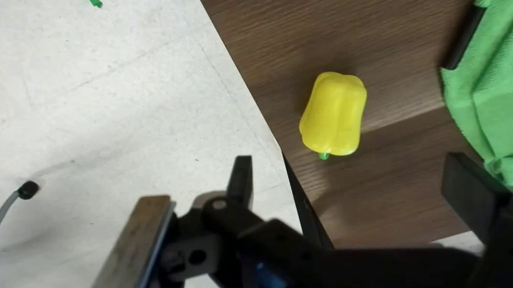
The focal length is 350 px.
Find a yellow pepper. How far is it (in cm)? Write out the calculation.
Pixel: (329, 126)
Edge pixels: (304, 111), (360, 121)
Apparent size = √((360 - 304)² + (121 - 111)²) = 57 px
True size ≈ 3.9 cm
Depth = focal length · true size / apparent size = 350 · 3.9 / 57 = 23.9 cm
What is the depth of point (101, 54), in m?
0.930
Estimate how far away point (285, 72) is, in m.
0.268
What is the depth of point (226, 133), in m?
1.063
